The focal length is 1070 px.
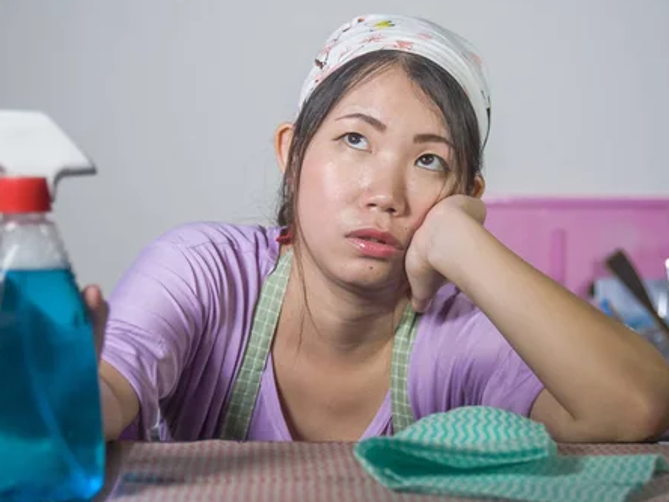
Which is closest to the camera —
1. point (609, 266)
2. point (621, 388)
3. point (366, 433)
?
point (621, 388)

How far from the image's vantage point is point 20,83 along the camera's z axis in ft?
7.06

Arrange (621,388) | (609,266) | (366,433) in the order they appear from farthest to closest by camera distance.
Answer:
(609,266)
(366,433)
(621,388)

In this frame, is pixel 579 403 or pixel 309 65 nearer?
pixel 579 403

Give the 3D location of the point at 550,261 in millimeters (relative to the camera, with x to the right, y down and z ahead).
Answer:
(446, 22, 2203)

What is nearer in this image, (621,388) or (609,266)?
(621,388)

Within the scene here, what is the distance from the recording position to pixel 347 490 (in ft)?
2.28

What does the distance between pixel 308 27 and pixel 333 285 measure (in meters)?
1.16

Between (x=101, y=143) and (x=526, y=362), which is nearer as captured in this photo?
(x=526, y=362)

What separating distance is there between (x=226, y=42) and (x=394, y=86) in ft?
3.83

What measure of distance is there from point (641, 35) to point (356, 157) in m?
1.40

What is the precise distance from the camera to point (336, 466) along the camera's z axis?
0.77 meters

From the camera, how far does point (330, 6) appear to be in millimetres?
2231

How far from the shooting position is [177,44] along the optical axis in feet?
7.21

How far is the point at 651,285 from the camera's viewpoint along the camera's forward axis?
2.19 m

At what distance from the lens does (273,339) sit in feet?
3.97

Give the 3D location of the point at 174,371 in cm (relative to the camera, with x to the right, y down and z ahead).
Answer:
(-16, 12, 103)

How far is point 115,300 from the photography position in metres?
1.06

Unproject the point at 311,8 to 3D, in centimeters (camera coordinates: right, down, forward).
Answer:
(-5, -51, 223)

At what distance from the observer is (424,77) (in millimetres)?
1121

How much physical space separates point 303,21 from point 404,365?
3.94 feet

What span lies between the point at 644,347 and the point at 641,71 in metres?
1.39

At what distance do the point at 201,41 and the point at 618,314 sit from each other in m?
1.00
